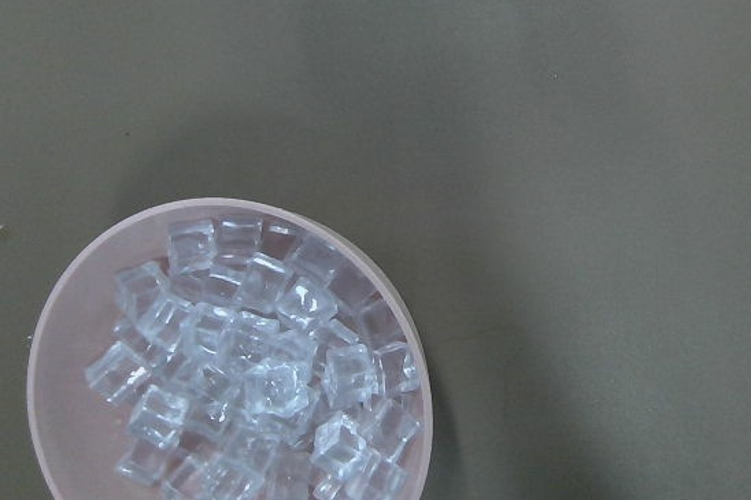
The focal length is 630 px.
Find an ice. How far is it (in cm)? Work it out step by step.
Pixel: (119, 370)
Endpoints: (98, 393), (135, 354)
Span in the image = sqrt((135 - 98)**2 + (393 - 354)**2) = 54 px
Actual span ~ 2.7 cm
Depth = focal length * actual span / span in the image = 630 * 2.7 / 54 = 31.5 cm
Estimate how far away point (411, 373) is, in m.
0.323
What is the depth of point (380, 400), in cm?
32.4
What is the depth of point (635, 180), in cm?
35.6
